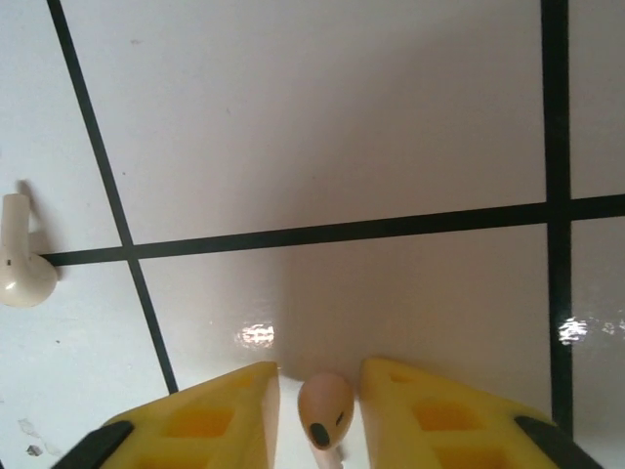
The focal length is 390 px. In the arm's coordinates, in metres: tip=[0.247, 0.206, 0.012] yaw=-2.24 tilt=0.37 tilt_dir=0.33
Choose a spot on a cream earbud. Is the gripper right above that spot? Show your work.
Cream earbud: pixel (29, 277)
Where the gripper would land: (320, 381)
Error right in the picture ≈ -0.079 m
Error up in the picture ≈ 0.021 m
Picture right, in the arm's axes = (cos(yaw), sin(yaw)) = (cos(-2.24), sin(-2.24)) = (-0.620, -0.784)
Picture up, in the arm's axes = (-sin(yaw), cos(yaw)) = (0.784, -0.620)
Move = error right * picture right + error up * picture up = -0.079 * (-0.620, -0.784) + 0.021 * (0.784, -0.620) = (0.065, 0.049) m
New position = tip + move = (0.247, 0.206) + (0.065, 0.049) = (0.312, 0.255) m
Length of the move = sqrt(0.065^2 + 0.049^2) = 0.081 m
Lined up (within 0.02 m)? 0.081 >= 0.02, so no
